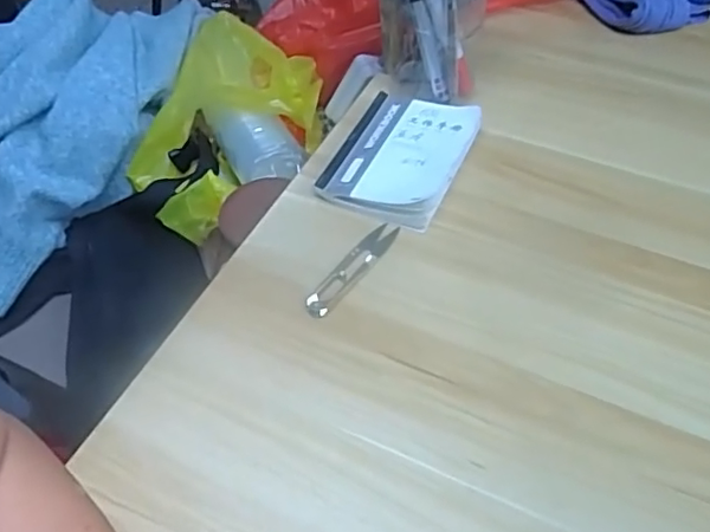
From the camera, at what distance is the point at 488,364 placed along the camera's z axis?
1.464ft

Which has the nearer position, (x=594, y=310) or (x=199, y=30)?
(x=594, y=310)

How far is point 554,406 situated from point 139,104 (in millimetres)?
515

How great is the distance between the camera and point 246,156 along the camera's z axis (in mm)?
660

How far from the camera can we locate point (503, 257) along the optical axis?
0.507 meters

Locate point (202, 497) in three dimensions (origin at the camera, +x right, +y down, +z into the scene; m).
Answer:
(-0.090, 0.137, 0.393)

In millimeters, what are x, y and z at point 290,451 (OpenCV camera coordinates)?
(-40, 115, 412)

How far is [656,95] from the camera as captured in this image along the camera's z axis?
621mm

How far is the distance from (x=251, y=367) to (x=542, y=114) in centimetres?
35.7

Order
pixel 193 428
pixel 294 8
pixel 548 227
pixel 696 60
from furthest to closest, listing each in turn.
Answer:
1. pixel 294 8
2. pixel 696 60
3. pixel 548 227
4. pixel 193 428

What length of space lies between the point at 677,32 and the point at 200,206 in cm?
51.4

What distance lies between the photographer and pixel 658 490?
39.1cm

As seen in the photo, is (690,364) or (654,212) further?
(654,212)

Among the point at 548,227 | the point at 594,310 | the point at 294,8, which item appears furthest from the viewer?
the point at 294,8

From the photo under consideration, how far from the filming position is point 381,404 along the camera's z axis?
0.431 metres

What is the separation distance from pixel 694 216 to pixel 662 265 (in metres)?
0.062

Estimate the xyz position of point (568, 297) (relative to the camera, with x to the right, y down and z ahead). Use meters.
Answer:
(0.154, 0.023, 0.477)

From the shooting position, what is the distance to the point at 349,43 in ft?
2.329

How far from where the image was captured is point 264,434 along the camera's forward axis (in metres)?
0.418

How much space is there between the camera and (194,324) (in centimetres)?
47.4

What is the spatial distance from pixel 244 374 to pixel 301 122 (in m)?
0.347

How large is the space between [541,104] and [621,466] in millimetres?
347
